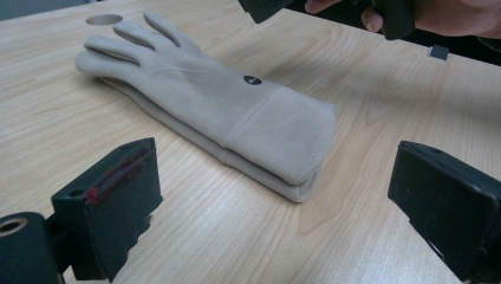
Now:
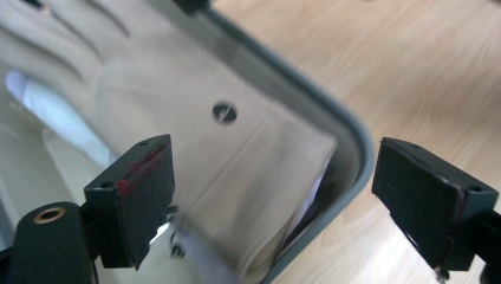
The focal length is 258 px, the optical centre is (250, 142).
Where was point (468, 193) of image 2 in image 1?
on the gripper
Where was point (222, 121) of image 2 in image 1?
moved
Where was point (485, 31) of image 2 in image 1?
[361, 89]
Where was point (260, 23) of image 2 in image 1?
[55, 97]
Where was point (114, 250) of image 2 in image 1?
on the gripper
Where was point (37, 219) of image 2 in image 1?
on the gripper
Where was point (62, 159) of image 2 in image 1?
out of view
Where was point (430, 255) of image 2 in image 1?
on the gripper
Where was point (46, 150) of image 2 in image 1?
out of view
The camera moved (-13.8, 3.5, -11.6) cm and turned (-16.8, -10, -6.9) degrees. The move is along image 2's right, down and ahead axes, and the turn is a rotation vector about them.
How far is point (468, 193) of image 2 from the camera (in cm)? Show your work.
In image 1: it moves with the camera, so can't triangulate
Depth ≈ 6.2 cm
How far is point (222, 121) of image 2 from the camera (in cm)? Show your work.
In image 1: it moved, so can't triangulate
Depth ≈ 14.4 cm
